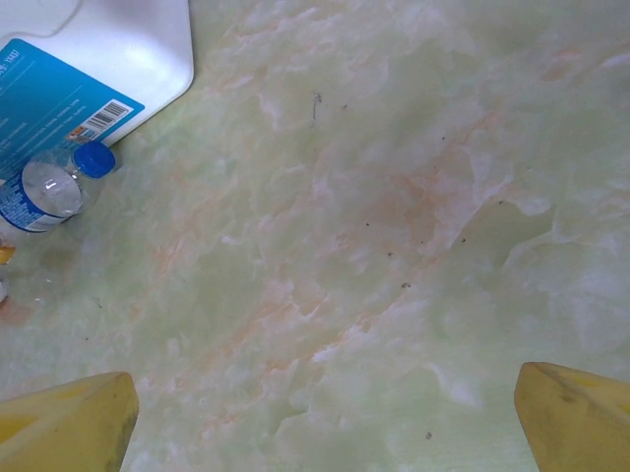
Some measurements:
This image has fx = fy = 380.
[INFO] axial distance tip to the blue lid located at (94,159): 26.6 cm
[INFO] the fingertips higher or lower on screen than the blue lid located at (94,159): lower
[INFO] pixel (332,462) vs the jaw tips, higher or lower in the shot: lower
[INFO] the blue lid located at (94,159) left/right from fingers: left 20.0 cm
